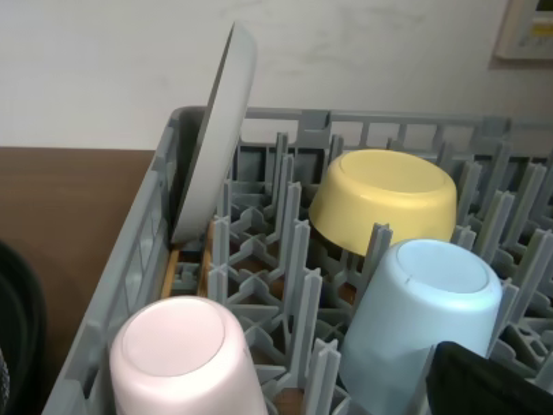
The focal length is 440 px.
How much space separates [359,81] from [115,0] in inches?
12.98

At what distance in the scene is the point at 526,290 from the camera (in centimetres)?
33.5

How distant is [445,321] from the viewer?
0.220 meters

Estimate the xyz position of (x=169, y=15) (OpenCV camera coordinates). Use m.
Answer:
(-0.133, -0.239, 0.534)

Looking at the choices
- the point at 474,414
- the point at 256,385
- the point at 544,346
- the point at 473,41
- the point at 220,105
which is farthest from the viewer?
the point at 473,41

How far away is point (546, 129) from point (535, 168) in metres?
0.118

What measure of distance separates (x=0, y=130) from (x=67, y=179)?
16.0 cm

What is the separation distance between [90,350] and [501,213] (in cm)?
31.5

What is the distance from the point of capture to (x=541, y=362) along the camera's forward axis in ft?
1.035

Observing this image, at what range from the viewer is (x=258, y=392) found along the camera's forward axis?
0.657 ft

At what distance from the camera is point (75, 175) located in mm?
532

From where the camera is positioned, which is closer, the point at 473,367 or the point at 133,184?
the point at 473,367

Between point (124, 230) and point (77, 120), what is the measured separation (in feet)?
1.282

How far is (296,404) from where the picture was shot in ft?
0.913

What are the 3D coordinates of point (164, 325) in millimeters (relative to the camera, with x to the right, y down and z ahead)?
(-49, 52, 190)

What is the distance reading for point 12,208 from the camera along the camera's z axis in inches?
17.85

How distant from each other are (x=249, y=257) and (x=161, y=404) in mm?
229

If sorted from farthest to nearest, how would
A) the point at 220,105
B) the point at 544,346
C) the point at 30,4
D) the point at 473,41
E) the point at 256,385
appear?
the point at 473,41
the point at 30,4
the point at 544,346
the point at 220,105
the point at 256,385

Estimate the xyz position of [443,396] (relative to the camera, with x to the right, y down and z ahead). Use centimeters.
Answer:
(3.3, 3.8, 9.6)

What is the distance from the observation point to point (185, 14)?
53.6 centimetres

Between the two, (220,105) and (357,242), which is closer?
(220,105)

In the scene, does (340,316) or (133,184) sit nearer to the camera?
(340,316)

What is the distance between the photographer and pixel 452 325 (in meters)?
0.220
